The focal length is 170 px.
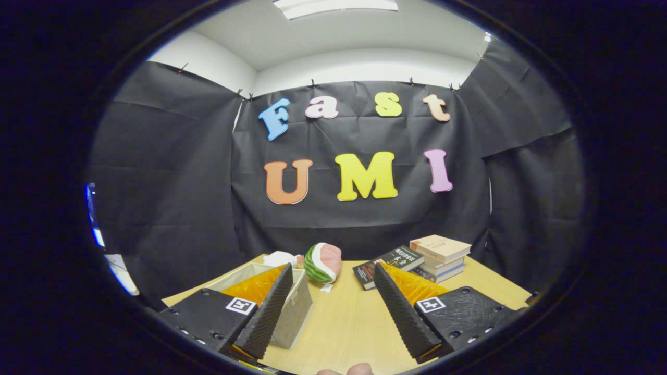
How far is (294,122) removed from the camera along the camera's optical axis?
107.4 centimetres

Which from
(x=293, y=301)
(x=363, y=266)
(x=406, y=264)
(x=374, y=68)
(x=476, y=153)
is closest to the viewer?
(x=293, y=301)

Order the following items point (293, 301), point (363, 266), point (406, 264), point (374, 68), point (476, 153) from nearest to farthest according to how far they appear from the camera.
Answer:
point (293, 301), point (406, 264), point (363, 266), point (476, 153), point (374, 68)

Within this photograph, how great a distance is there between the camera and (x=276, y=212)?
102.0 centimetres

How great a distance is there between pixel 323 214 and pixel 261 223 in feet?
1.416

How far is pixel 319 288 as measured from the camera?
21.09 inches

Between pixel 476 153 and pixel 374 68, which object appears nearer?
pixel 476 153

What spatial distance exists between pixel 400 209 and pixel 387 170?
0.277 m

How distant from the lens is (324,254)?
2.025 feet

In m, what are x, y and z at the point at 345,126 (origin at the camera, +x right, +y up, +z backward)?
(0.044, 0.476, -1.021)

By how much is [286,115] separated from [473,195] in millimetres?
1463

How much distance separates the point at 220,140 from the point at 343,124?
90.2 cm

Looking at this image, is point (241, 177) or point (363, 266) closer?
point (363, 266)

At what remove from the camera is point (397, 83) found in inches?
38.92

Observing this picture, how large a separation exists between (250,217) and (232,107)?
3.403 feet

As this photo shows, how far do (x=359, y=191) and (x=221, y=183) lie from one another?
94.9 cm

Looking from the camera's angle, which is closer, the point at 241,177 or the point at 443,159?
the point at 443,159

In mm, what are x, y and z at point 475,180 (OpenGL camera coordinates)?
(905, 69, -828)

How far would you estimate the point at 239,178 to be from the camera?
3.448 ft

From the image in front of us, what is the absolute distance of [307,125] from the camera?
1.059 m

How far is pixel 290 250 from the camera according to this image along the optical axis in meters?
0.983

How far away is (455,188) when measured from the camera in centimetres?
88.3

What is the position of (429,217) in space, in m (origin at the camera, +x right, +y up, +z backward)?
(0.557, -0.195, -0.905)
